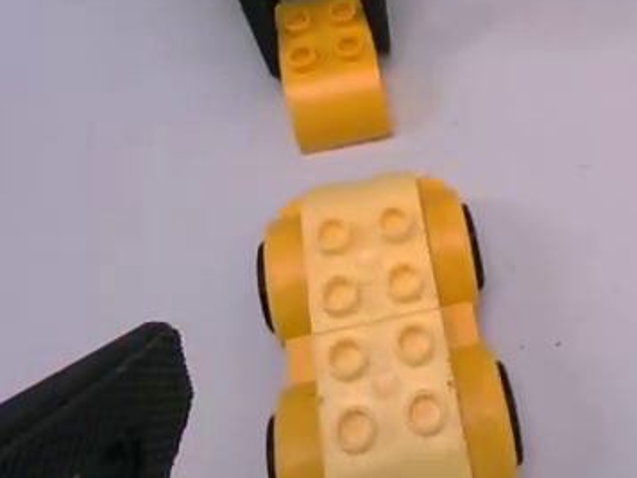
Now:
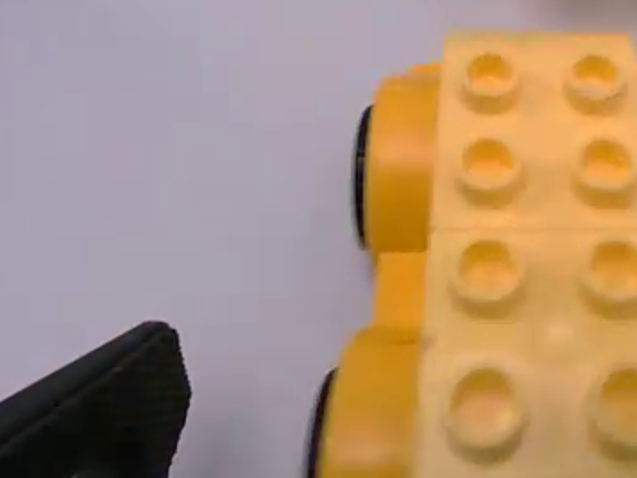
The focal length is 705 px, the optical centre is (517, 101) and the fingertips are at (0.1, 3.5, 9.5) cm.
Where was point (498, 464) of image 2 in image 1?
[365, 452]
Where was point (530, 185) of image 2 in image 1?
[363, 300]
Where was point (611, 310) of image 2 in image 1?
[413, 363]
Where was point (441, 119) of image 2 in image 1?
[306, 265]
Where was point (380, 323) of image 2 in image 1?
[293, 382]
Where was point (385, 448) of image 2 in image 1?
[309, 454]
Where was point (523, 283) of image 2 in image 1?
[365, 359]
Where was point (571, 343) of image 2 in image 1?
[393, 385]
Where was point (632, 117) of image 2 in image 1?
[416, 241]
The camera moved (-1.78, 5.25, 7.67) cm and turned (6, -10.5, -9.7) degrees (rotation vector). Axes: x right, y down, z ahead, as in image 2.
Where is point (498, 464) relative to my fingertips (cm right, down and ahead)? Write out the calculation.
In image 1: (365, 452)
Lens distortion: small
Corrected for the turn = (365, 452) rotated by (-6, 10.5, 9.7) degrees = (427, 515)
Disparity in x = 427 - 498 = -71 px
Pixels from centre = 427 - 517 = -90 px
Depth = (focal length · move right - pixels from centre · move ahead) / disparity = (705 · (-1.78) - (-90) · 7.67) / (-71) = (-1254.9 - (-690.3)) / (-71) = -564.6 / (-71) = 8.0 cm
Right of the camera = (x - centre x) · depth / focal length = (498 - 517) · 8.0 / 705 = -0.2 cm
Down from the camera = (y - centre y) · depth / focal length = (464 - 101) · 8.0 / 705 = 4.1 cm
From the fingertips = (right, down, depth) - fingertips = (-0.2, 4.1, 8.0) - (0.1, 3.5, 9.5) = (-0.3, 0.6, -1.5) cm
Would closing now pinch that exact spot? yes
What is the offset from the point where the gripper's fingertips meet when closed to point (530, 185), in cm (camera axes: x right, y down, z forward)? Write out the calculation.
In image 1: (363, 300)
Lens distortion: small
Corrected for the turn = (363, 300) rotated by (-6, 10.5, 9.7) degrees = (454, 357)
Disparity in y = 357 - 185 = 172 px
Pixels from centre = 357 - 101 = 256 px
Depth = (focal length · move down - pixels from centre · move ahead) / disparity = (705 · 5.25 - 256 · 7.67) / 172 = (3701.25 - 1963.52) / 172 = 1737.73 / 172 = 10.1 cm
Right of the camera = (x - centre x) · depth / focal length = (530 - 517) · 10.1 / 705 = 0.2 cm
Down from the camera = (y - centre y) · depth / focal length = (185 - 101) · 10.1 / 705 = 1.2 cm
From the fingertips = (right, down, depth) - fingertips = (0.2, 1.2, 10.1) - (0.1, 3.5, 9.5) = (0.1, -2.3, 0.6) cm
Would closing now pinch that exact spot? no
